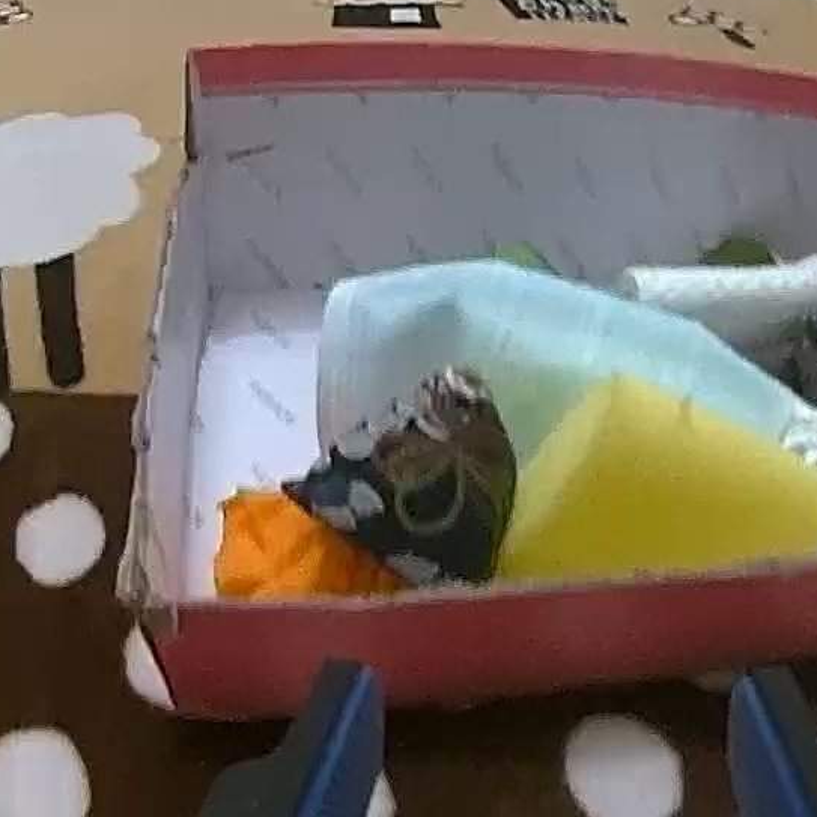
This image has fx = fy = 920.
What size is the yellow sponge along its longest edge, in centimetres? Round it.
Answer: The physical length of the yellow sponge comes to roughly 6 cm.
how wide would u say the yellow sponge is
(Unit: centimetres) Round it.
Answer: The yellow sponge is roughly 4 cm across.
